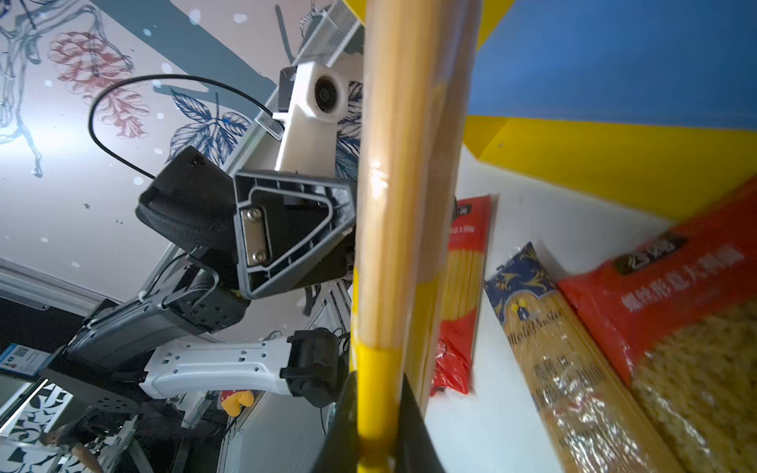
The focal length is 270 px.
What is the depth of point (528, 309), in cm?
28.9
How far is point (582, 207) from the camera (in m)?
0.34
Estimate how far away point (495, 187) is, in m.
0.47
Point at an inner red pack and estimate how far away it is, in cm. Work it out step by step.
Pixel: (469, 233)
Edges: (449, 387), (473, 198)
Size in the image = √((473 − 449)² + (387 − 198)²) = 191 px
Actual size ≈ 27.5 cm
Depth = focal length × actual size ÷ size in the image = 270 × 27.5 ÷ 191 = 38.9 cm
